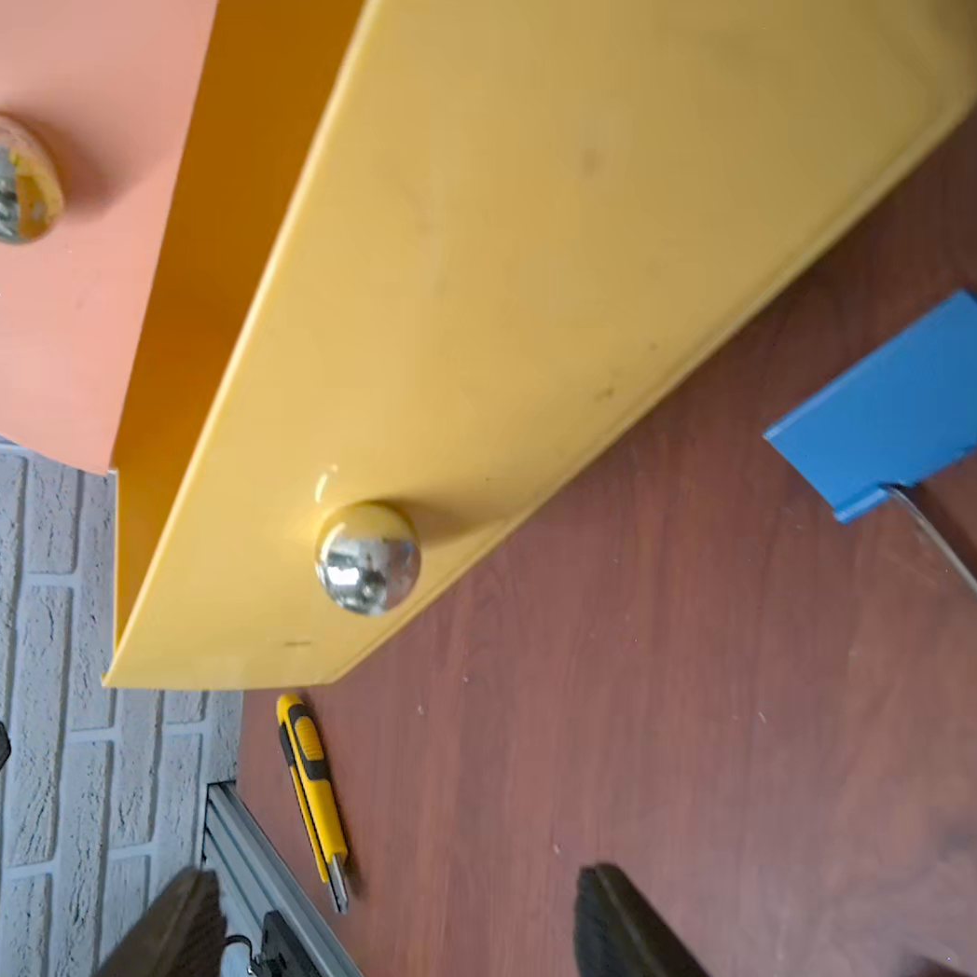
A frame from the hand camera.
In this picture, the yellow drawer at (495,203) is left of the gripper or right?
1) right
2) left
1
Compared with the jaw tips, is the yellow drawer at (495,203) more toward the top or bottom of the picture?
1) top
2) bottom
1
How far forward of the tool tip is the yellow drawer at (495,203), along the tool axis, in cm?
2.0 centimetres.
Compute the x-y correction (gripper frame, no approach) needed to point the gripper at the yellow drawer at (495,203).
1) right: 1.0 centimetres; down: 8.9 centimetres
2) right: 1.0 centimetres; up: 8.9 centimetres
2
